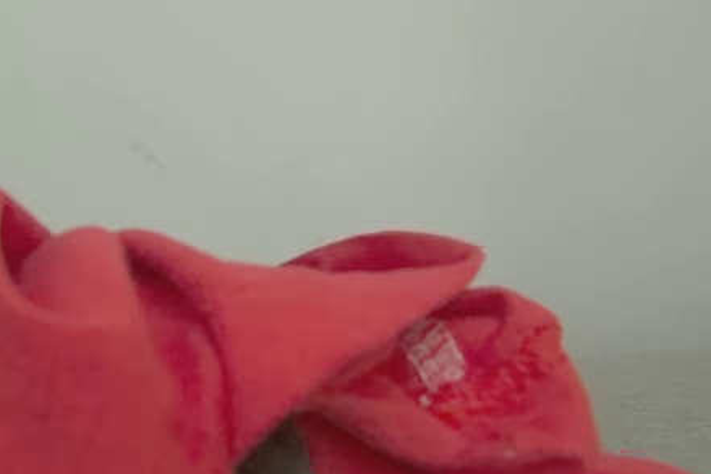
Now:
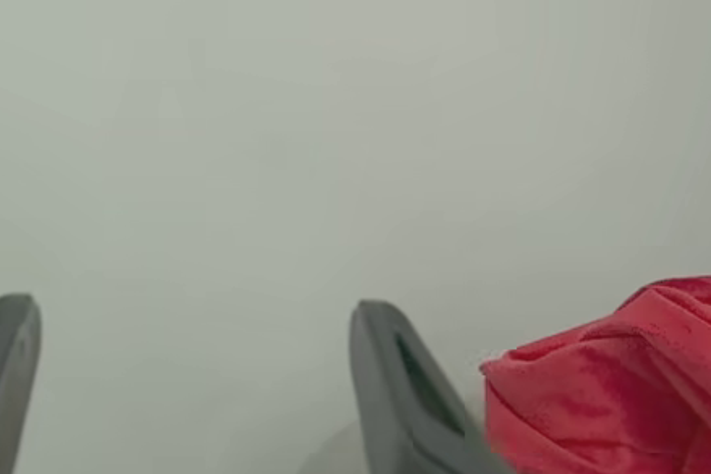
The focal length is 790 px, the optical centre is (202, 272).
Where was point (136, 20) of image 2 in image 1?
[10, 30]
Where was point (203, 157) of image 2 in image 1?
[72, 160]
